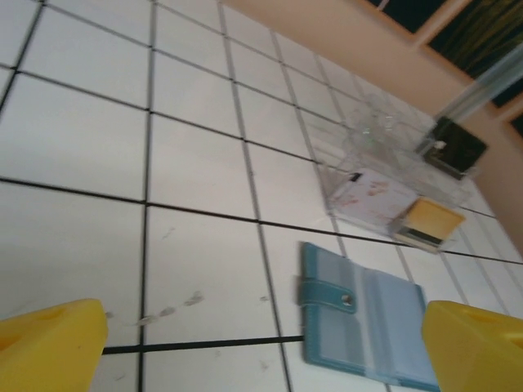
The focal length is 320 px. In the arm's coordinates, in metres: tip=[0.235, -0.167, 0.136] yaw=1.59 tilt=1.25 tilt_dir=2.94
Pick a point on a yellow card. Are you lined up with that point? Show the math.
Yellow card: pixel (429, 223)
Spot straight below the gripper: (136, 389)
Offset right in the image ≈ 0.294 m
Offset up in the image ≈ 0.201 m
Image right, in the arm's axes = (cos(yaw), sin(yaw)) = (cos(1.59), sin(1.59)) = (-0.019, 1.000)
Image up, in the arm's axes = (-sin(yaw), cos(yaw)) = (-1.000, -0.019)
Move = offset right × image right + offset up × image up = 0.294 × (-0.019, 1.000) + 0.201 × (-1.000, -0.019) = (-0.207, 0.290) m
New position = tip + move = (0.235, -0.167) + (-0.207, 0.290) = (0.028, 0.123) m
Length of the move = √((-0.207)² + 0.290²) = 0.356 m
Lined up (within 0.02 m)? 0.356 ≥ 0.02, so no
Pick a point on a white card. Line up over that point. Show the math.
White card: pixel (372, 200)
Spot straight below the gripper: (136, 389)
Offset right in the image ≈ 0.201 m
Offset up in the image ≈ 0.200 m
Image right, in the arm's axes = (cos(yaw), sin(yaw)) = (cos(1.59), sin(1.59)) = (-0.019, 1.000)
Image up, in the arm's axes = (-sin(yaw), cos(yaw)) = (-1.000, -0.019)
Move = offset right × image right + offset up × image up = 0.201 × (-0.019, 1.000) + 0.200 × (-1.000, -0.019) = (-0.204, 0.197) m
New position = tip + move = (0.235, -0.167) + (-0.204, 0.197) = (0.031, 0.030) m
Length of the move = √((-0.204)² + 0.197²) = 0.284 m
Lined up before the move (within 0.02 m)? 0.284 ≥ 0.02, so no
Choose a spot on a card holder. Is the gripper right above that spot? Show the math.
Card holder: pixel (368, 322)
Spot straight below the gripper: (136, 389)
Offset right in the image ≈ 0.177 m
Offset up in the image ≈ 0.066 m
Image right, in the arm's axes = (cos(yaw), sin(yaw)) = (cos(1.59), sin(1.59)) = (-0.019, 1.000)
Image up, in the arm's axes = (-sin(yaw), cos(yaw)) = (-1.000, -0.019)
Move = offset right × image right + offset up × image up = 0.177 × (-0.019, 1.000) + 0.066 × (-1.000, -0.019) = (-0.069, 0.176) m
New position = tip + move = (0.235, -0.167) + (-0.069, 0.176) = (0.166, 0.009) m
Length of the move = √((-0.069)² + 0.176²) = 0.189 m
Lined up (within 0.02 m)? 0.189 ≥ 0.02, so no
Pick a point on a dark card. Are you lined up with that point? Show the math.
Dark card: pixel (453, 147)
Spot straight below the gripper: (136, 389)
Offset right in the image ≈ 0.285 m
Offset up in the image ≈ 0.272 m
Image right, in the arm's axes = (cos(yaw), sin(yaw)) = (cos(1.59), sin(1.59)) = (-0.019, 1.000)
Image up, in the arm's axes = (-sin(yaw), cos(yaw)) = (-1.000, -0.019)
Move = offset right × image right + offset up × image up = 0.285 × (-0.019, 1.000) + 0.272 × (-1.000, -0.019) = (-0.277, 0.280) m
New position = tip + move = (0.235, -0.167) + (-0.277, 0.280) = (-0.042, 0.113) m
Length of the move = √((-0.277)² + 0.280²) = 0.394 m
Lined up (within 0.02 m)? 0.394 ≥ 0.02, so no
